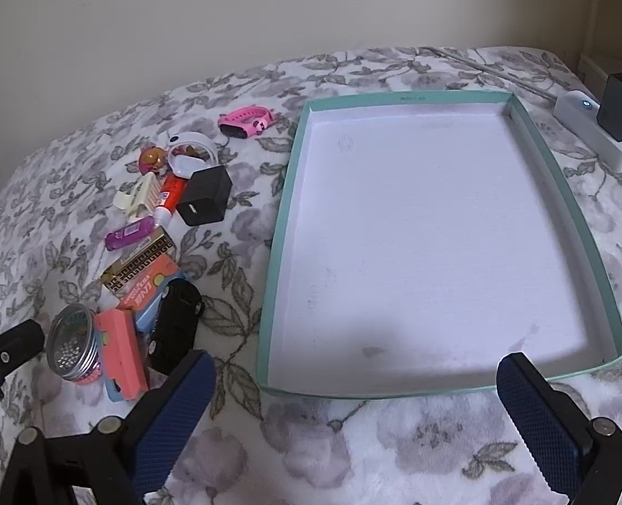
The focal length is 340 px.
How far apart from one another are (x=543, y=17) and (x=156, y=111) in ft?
2.257

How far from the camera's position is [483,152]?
0.285 metres

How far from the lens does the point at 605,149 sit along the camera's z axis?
9.57 inches

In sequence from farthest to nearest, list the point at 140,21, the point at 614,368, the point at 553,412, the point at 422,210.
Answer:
the point at 140,21
the point at 422,210
the point at 614,368
the point at 553,412

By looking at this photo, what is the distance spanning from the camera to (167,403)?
0.078 meters

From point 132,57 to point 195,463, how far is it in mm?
664

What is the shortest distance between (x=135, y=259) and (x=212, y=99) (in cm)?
30.2

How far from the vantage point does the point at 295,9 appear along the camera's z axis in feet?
1.452

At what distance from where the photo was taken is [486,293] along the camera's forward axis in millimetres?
209

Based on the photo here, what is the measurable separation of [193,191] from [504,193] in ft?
0.916

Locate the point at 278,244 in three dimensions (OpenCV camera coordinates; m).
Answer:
(-0.024, -0.006, 0.245)

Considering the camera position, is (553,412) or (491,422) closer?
(553,412)

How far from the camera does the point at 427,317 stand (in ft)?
0.690

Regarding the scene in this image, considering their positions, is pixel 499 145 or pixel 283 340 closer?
pixel 283 340

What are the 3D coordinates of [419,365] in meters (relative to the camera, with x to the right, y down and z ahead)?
(0.066, 0.070, 0.194)

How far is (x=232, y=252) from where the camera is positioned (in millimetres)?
284

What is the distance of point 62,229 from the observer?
1.275 feet

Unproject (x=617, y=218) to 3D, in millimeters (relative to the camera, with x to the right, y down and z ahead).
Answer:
(272, -32, 210)

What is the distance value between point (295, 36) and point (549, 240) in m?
0.486

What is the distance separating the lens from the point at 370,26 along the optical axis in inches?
17.82

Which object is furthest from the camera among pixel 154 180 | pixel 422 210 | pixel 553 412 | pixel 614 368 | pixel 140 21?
pixel 140 21

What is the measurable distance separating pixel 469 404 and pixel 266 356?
127 mm

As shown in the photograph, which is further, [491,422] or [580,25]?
[580,25]
